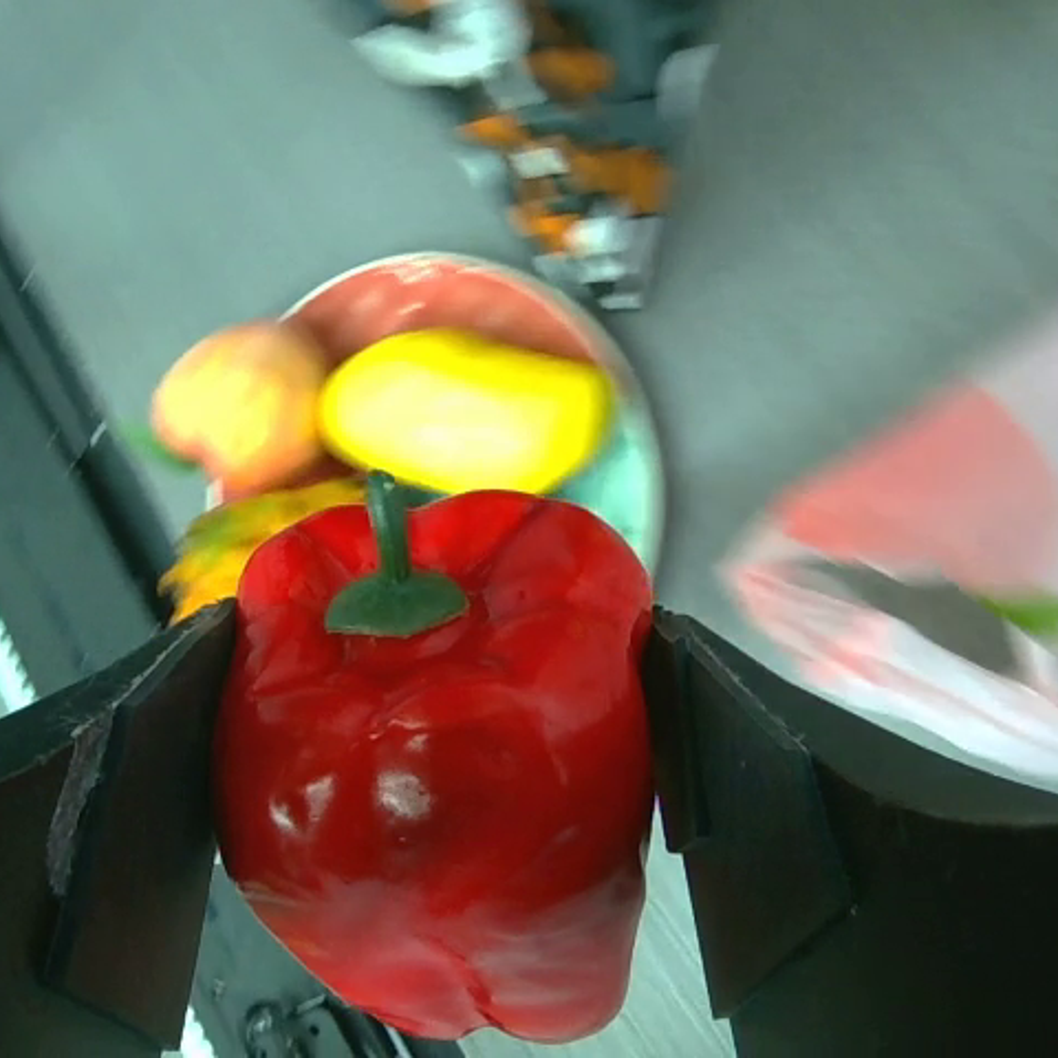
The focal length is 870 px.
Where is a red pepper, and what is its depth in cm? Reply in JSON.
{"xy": [433, 759], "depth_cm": 10.5}
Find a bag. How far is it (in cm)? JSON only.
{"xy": [962, 583], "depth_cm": 31.6}
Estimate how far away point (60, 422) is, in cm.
50.5
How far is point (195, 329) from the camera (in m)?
0.46
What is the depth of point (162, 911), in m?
0.11
